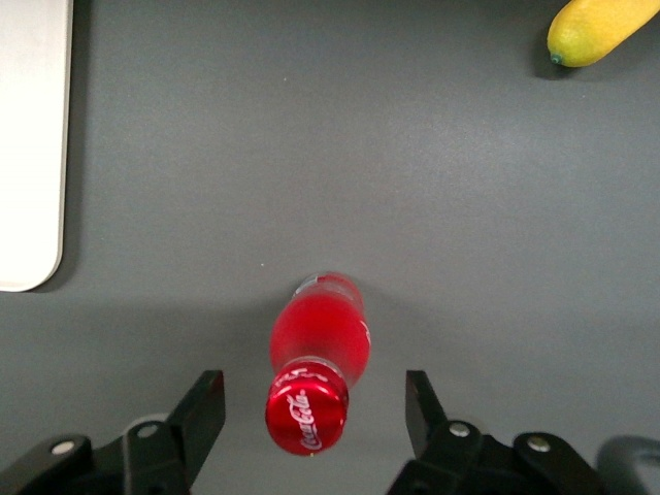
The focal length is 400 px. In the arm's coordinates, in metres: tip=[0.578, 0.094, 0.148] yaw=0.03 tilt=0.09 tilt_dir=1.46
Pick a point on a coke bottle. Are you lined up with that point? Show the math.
Coke bottle: pixel (317, 361)
Where the gripper would land: (309, 384)
Gap right in the picture: about 0.005 m
Gap up in the picture: about 0.018 m
Picture right, in the arm's axes = (cos(yaw), sin(yaw)) = (cos(0.03), sin(0.03)) = (1.000, 0.030)
Picture up, in the arm's axes = (-sin(yaw), cos(yaw)) = (-0.030, 1.000)
Move = gap right * picture right + gap up * picture up = 0.005 * (1.000, 0.030) + 0.018 * (-0.030, 1.000) = (0.004, 0.018) m
Target = tip + move = (0.578, 0.094) + (0.004, 0.018) = (0.582, 0.112) m
Length of the move = sqrt(0.004^2 + 0.018^2) = 0.018 m
Lined up (within 0.02 m)? 0.018 < 0.02, so yes
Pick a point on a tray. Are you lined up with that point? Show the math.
Tray: pixel (32, 144)
Where the gripper would land: (309, 384)
Gap right in the picture: about -0.217 m
Gap up in the picture: about 0.132 m
Picture right, in the arm's axes = (cos(yaw), sin(yaw)) = (cos(0.03), sin(0.03)) = (1.000, 0.030)
Picture up, in the arm's axes = (-sin(yaw), cos(yaw)) = (-0.030, 1.000)
Move = gap right * picture right + gap up * picture up = -0.217 * (1.000, 0.030) + 0.132 * (-0.030, 1.000) = (-0.221, 0.125) m
Target = tip + move = (0.578, 0.094) + (-0.221, 0.125) = (0.357, 0.219) m
Length of the move = sqrt((-0.221)^2 + 0.125^2) = 0.254 m
Lined up (within 0.02 m)? 0.254 >= 0.02, so no
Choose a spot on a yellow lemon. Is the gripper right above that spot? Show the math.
Yellow lemon: pixel (603, 29)
Where the gripper would land: (309, 384)
Gap right in the picture: about 0.193 m
Gap up in the picture: about 0.188 m
Picture right, in the arm's axes = (cos(yaw), sin(yaw)) = (cos(0.03), sin(0.03)) = (1.000, 0.030)
Picture up, in the arm's axes = (-sin(yaw), cos(yaw)) = (-0.030, 1.000)
Move = gap right * picture right + gap up * picture up = 0.193 * (1.000, 0.030) + 0.188 * (-0.030, 1.000) = (0.187, 0.194) m
Target = tip + move = (0.578, 0.094) + (0.187, 0.194) = (0.765, 0.288) m
Length of the move = sqrt(0.187^2 + 0.194^2) = 0.269 m
Lined up (within 0.02 m)? 0.269 >= 0.02, so no
